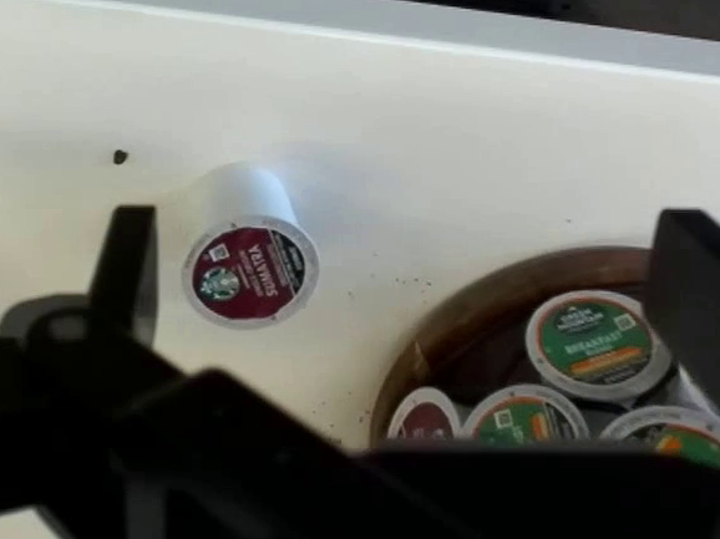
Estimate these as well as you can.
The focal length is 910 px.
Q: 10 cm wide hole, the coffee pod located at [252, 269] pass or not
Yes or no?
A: Yes.
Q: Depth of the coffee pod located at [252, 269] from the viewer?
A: 32.0 cm.
